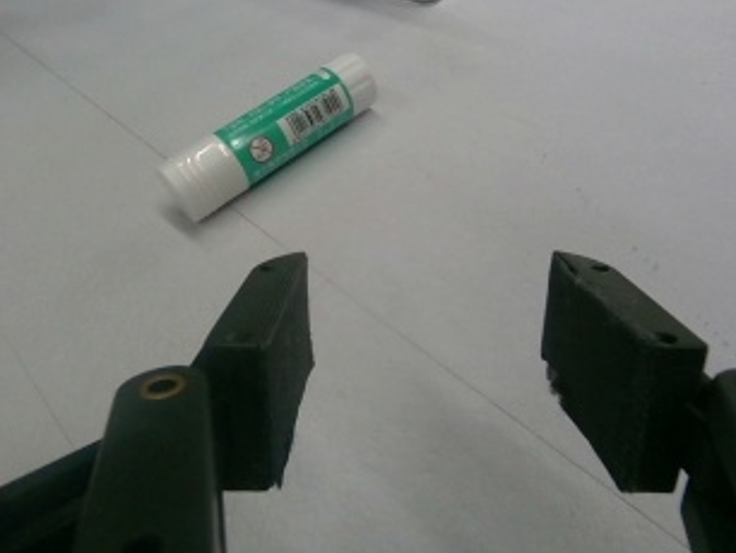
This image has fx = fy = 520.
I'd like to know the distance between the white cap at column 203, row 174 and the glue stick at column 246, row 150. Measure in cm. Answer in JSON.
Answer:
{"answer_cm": 1.9}
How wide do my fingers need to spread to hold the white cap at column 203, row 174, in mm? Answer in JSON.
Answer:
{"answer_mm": 26}
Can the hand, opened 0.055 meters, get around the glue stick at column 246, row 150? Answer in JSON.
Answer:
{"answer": true}
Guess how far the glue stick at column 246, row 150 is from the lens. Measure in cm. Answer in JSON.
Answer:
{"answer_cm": 20.0}
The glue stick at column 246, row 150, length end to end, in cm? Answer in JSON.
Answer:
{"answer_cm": 9.5}
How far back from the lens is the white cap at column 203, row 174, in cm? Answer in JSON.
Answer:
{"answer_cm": 19.5}
